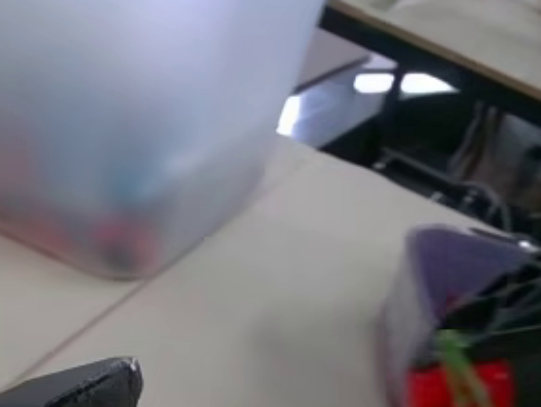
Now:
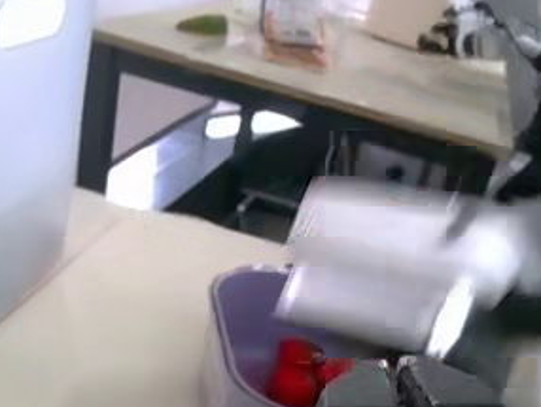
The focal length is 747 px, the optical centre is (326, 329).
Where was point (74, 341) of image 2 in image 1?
[267, 266]
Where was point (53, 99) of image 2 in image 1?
[288, 46]
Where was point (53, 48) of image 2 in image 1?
[299, 0]
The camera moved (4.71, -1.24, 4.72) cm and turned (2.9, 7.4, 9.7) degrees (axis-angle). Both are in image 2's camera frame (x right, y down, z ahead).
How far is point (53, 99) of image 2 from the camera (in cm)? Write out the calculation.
In image 1: (288, 46)
Lens distortion: small
Without the rotation = (288, 46) rotated by (-2.9, -7.4, -9.7) degrees = (148, 102)
Disparity in x = 148 - 53 = 95 px
Pixels from centre = 148 - 326 = -178 px
Depth = (focal length * move right - pixels from centre * move ahead) / disparity = (747 * 4.71 - (-178) * 4.72) / 95 = (3518.37 - (-840.16)) / 95 = 4358.53 / 95 = 45.9 cm
